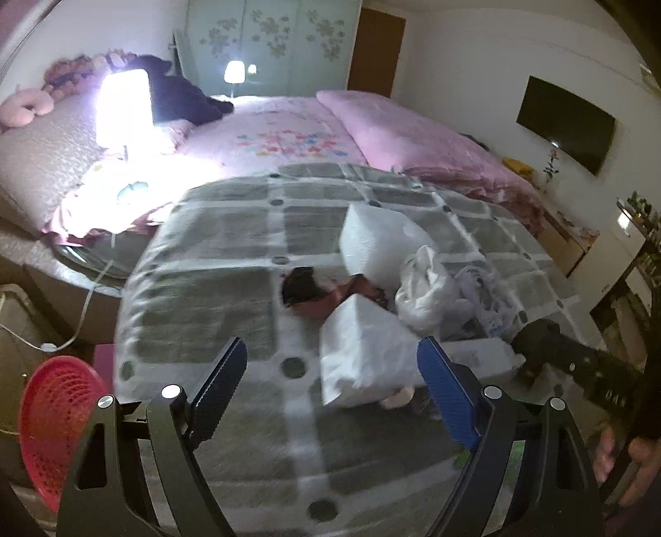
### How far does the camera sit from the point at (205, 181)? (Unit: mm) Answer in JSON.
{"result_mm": 602}

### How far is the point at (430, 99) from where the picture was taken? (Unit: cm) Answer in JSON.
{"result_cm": 258.9}

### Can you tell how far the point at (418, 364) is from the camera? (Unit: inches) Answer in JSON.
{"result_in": 4.3}

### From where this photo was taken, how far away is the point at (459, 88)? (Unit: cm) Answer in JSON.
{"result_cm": 207.2}

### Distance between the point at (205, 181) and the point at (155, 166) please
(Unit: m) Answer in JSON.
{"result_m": 0.279}

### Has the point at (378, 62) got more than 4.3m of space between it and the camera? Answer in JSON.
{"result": false}

